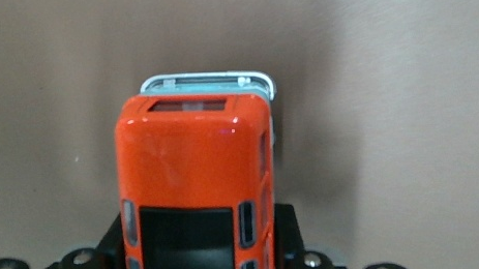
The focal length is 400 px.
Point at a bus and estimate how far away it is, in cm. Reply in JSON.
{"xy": [196, 138], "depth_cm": 11.3}
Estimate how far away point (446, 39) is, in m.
0.156
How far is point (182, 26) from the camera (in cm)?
16.8
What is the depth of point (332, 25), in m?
0.160
